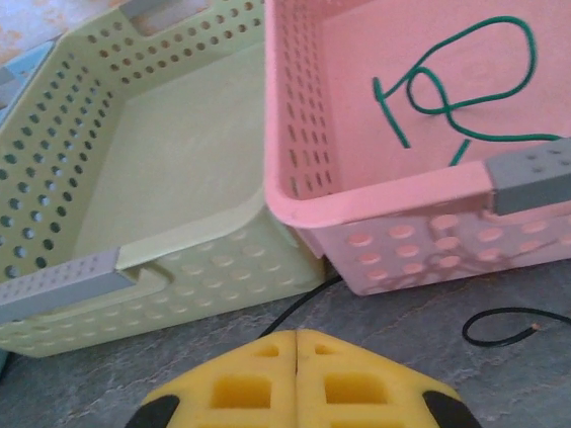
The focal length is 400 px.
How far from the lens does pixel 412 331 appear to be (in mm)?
172

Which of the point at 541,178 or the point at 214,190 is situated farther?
the point at 214,190

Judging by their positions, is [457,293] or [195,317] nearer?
[457,293]

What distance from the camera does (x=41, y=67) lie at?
1.080 ft

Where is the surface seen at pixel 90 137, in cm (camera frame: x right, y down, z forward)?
(-17.4, -6.9, 35.4)

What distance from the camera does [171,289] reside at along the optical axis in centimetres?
18.3

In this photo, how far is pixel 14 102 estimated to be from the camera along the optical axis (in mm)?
299

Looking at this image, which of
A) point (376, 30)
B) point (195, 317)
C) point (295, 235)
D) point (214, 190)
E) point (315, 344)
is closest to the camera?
point (315, 344)

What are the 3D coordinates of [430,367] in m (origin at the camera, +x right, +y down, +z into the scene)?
(0.059, 0.063, 0.161)

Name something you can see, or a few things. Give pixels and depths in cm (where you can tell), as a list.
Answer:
- green cable (455, 71)
- pink basket (303, 162): 16.5 cm
- black cable (294, 305)

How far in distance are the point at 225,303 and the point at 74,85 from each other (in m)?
0.27

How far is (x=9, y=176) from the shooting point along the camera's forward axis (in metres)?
0.27

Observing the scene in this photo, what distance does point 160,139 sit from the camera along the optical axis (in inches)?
13.44

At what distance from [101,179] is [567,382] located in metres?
0.34

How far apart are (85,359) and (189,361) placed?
76 mm

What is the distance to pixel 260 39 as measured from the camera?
1.199 ft

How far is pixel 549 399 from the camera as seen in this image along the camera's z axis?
140 millimetres

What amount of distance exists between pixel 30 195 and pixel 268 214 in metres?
0.23
